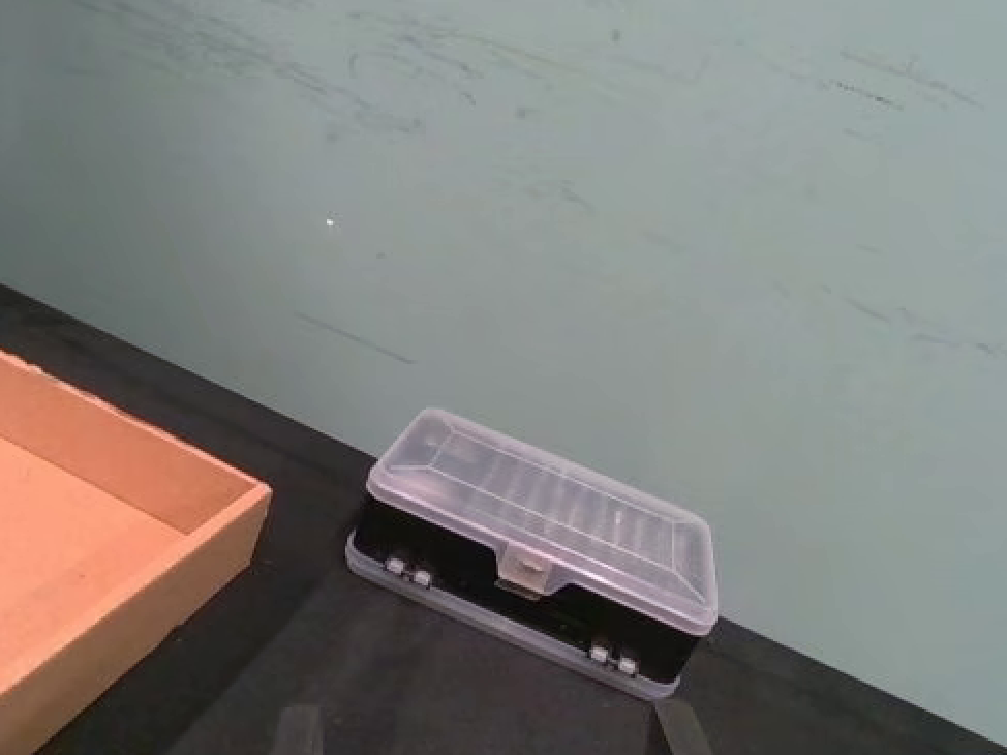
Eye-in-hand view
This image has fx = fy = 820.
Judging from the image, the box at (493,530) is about 15.0 centimetres long.
